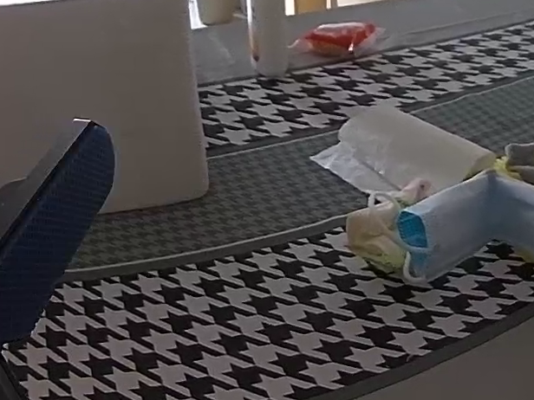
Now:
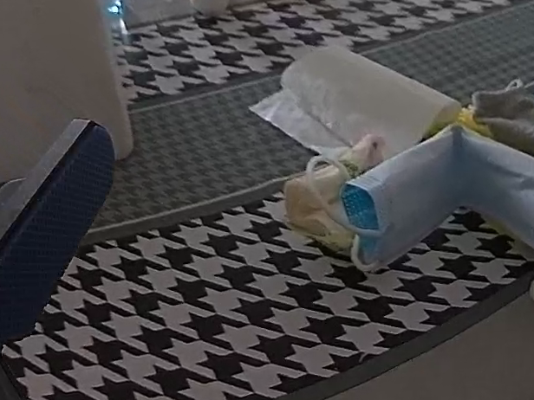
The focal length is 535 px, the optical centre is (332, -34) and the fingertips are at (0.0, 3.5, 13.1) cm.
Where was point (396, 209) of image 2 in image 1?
[441, 233]
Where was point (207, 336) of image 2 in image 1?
[277, 340]
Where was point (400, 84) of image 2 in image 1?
[443, 138]
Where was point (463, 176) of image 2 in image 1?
[496, 211]
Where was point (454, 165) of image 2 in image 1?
[489, 202]
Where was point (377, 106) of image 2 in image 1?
[423, 156]
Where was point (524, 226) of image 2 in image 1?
out of view
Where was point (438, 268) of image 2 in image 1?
[473, 288]
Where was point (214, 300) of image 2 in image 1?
[283, 312]
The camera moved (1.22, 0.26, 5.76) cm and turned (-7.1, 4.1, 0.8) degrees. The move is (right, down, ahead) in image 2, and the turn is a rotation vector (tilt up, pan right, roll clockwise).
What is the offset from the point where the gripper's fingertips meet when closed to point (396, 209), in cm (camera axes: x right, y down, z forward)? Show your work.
Same point in image 1: (441, 233)
Lens distortion: too large to triangulate
Depth ≈ 20.4 cm
Right of the camera ≈ 2.6 cm
Down from the camera ≈ 10.0 cm
From the fingertips = (right, down, depth) - fingertips = (2.6, 10.0, 20.4) - (0.0, 3.5, 13.1) = (2.6, 6.5, 7.3) cm
Would closing now pinch that exact spot? no
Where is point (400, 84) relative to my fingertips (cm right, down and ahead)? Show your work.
Same point in image 1: (443, 138)
Lens distortion: too large to triangulate
Depth ≈ 33.8 cm
Right of the camera ≈ 4.4 cm
Down from the camera ≈ 7.6 cm
From the fingertips = (right, down, depth) - fingertips = (4.4, 7.6, 33.8) - (0.0, 3.5, 13.1) = (4.4, 4.1, 20.7) cm
Would closing now pinch that exact spot? no
